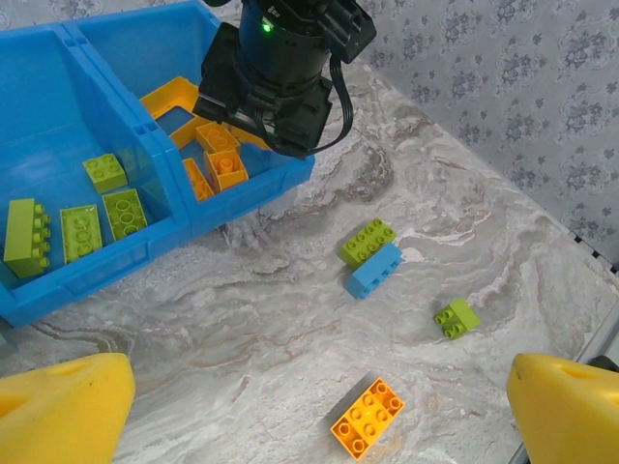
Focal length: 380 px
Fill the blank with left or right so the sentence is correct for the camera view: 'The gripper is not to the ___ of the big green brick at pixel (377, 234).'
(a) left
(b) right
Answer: (b)
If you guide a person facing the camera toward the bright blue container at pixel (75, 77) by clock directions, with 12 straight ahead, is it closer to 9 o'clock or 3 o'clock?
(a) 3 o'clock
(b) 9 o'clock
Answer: (a)
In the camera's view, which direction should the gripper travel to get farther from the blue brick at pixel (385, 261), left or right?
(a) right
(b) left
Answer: (b)
